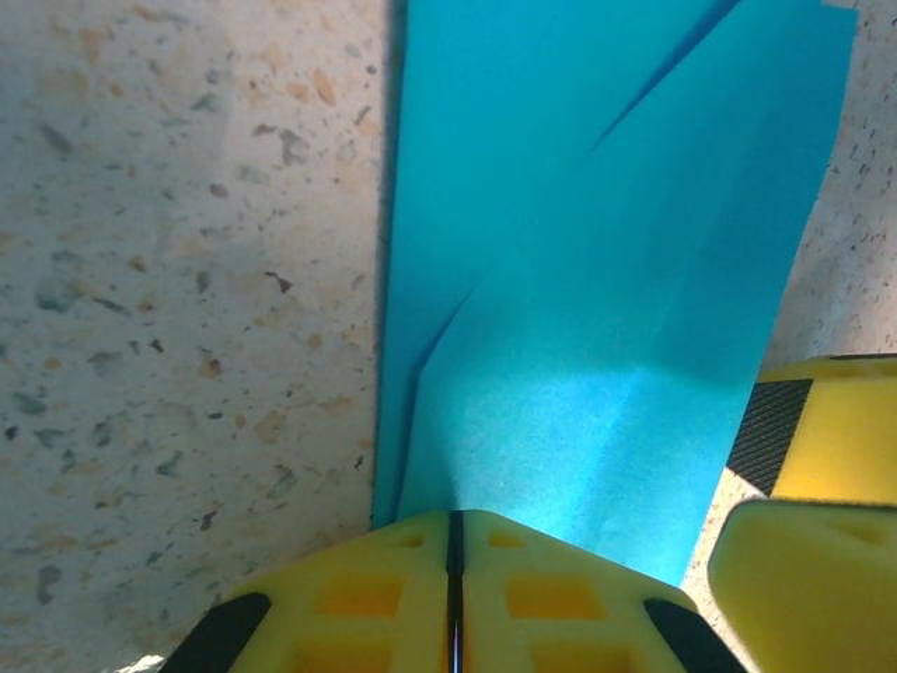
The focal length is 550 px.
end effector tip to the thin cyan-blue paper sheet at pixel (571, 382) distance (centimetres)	3.3
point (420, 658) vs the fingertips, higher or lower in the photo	lower
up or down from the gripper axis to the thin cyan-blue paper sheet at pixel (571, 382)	up
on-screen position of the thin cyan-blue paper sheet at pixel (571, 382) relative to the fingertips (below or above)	above
